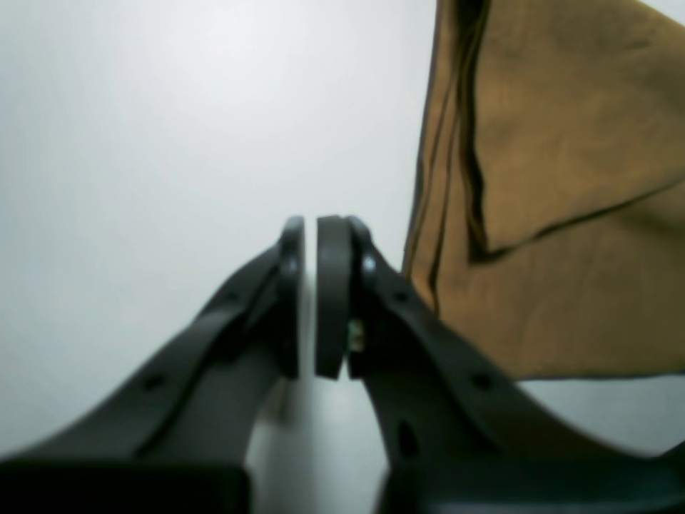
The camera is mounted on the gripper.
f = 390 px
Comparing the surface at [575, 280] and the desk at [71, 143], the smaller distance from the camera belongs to the desk at [71, 143].
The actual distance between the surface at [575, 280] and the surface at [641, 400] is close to 0.10 m.
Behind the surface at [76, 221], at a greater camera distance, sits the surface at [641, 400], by 0.13 m.
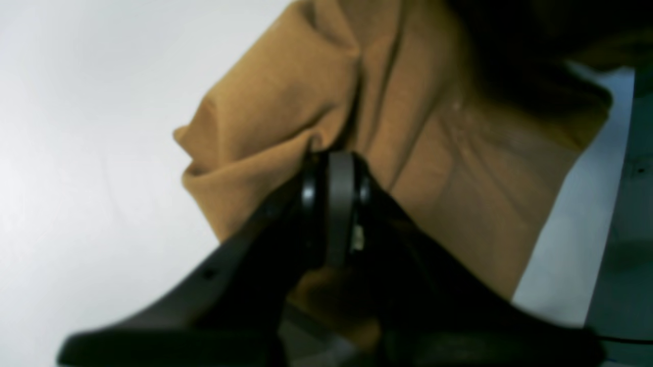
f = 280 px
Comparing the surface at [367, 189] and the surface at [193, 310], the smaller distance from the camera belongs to the surface at [193, 310].
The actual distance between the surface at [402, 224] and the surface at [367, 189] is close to 0.02 m.
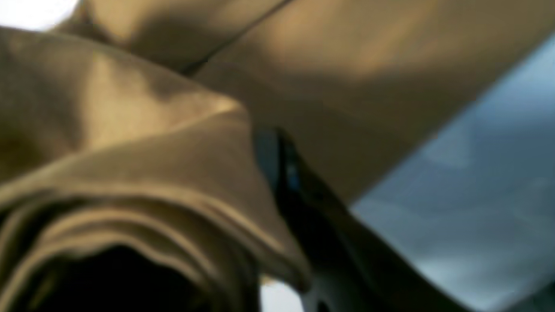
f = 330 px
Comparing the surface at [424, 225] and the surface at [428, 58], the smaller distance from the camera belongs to the surface at [428, 58].
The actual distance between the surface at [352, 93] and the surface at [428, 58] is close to 0.03 m.
